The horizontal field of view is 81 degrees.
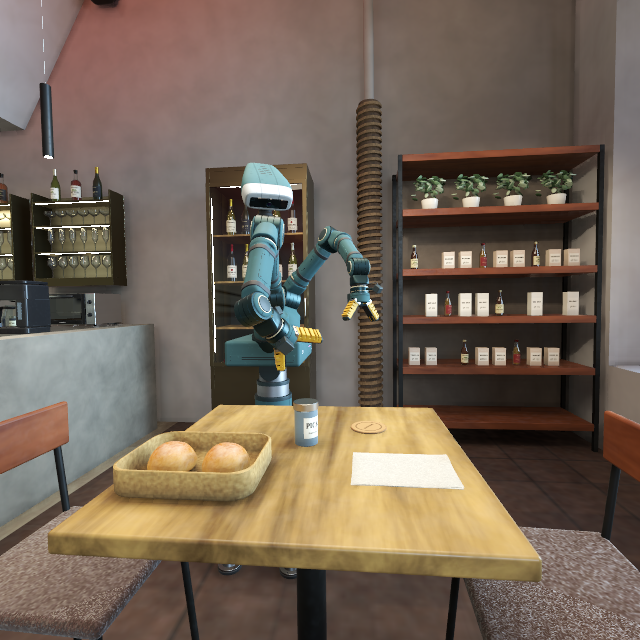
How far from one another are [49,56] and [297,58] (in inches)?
87.69

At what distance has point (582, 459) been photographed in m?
2.515

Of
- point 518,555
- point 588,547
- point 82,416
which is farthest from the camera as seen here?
point 82,416

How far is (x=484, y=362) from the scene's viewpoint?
277.5cm

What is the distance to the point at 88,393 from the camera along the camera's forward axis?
2427 mm

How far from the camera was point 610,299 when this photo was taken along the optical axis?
2575mm

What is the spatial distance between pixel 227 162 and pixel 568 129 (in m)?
2.839

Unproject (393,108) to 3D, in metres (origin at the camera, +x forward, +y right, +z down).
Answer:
(3.119, 0.618, -1.777)

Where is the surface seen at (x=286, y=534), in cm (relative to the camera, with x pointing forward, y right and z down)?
(53.8, -4.9, 31.1)

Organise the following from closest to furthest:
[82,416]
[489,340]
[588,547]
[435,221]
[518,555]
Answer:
[518,555], [588,547], [82,416], [435,221], [489,340]

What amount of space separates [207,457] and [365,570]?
350 millimetres

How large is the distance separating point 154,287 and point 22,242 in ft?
4.165

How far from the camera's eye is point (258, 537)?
1.745 ft

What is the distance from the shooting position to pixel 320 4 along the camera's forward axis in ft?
10.295

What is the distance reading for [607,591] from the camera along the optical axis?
0.782 m

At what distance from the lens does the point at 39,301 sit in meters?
2.272

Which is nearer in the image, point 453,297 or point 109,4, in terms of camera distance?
point 453,297

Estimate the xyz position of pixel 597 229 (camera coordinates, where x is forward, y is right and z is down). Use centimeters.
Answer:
(257.3, 192.3, -62.7)

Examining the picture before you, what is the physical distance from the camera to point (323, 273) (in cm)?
323.9

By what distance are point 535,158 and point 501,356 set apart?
143.8cm

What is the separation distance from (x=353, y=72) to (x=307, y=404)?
324.3 cm

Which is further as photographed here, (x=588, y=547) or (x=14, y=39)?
(x=14, y=39)
